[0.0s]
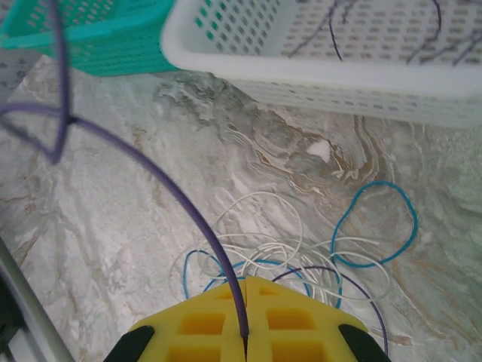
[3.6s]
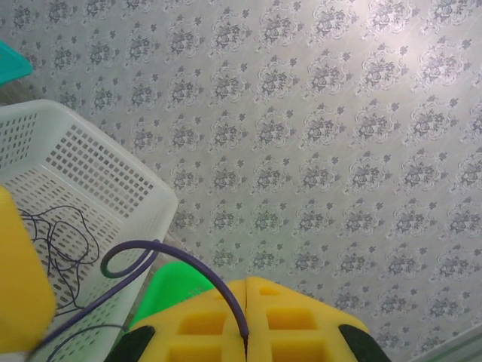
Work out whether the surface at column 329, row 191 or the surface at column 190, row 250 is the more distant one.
The surface at column 190, row 250
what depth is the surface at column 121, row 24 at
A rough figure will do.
Approximately 551 millimetres
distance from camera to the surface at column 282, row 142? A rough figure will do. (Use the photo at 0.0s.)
Approximately 274 millimetres
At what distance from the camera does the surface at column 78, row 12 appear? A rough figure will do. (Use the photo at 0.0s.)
Approximately 407 millimetres
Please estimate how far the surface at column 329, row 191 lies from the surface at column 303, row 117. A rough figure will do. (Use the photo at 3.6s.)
Approximately 144 millimetres
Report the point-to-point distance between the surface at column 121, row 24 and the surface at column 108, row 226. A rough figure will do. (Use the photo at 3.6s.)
Approximately 377 millimetres
